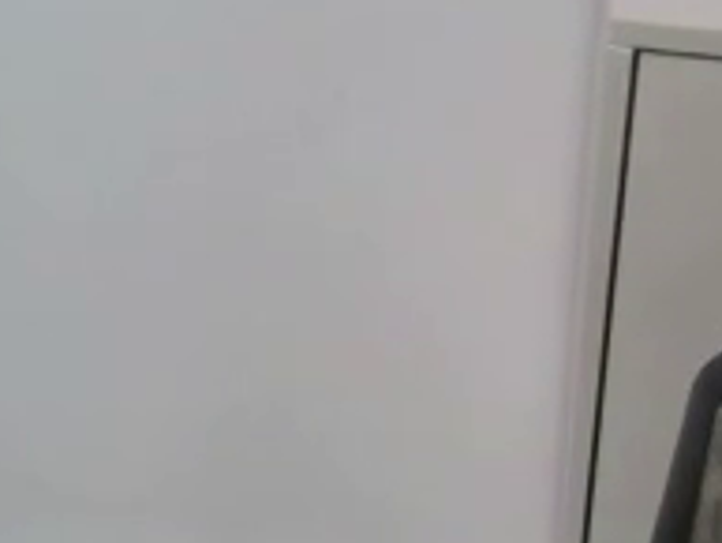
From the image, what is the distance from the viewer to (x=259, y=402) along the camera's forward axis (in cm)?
99.8

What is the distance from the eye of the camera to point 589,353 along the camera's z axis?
0.51m

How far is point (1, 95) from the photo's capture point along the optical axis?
87.5cm

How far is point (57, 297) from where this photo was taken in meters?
0.97

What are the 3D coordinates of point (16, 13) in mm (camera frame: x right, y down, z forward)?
(-196, -151, 838)

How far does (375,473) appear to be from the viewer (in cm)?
102.4

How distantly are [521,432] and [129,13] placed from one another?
1.334 ft

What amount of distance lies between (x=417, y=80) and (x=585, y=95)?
11.0 centimetres

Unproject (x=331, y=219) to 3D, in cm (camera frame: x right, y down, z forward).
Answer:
(-1.5, -3.5, 88.3)

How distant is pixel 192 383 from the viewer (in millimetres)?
999

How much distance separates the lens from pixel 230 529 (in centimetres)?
109.5

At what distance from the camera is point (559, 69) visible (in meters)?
0.78

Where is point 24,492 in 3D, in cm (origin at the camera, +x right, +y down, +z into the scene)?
(-27.0, 18.7, 110.6)

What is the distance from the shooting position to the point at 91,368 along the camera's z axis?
1.00m

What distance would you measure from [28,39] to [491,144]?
0.939 feet
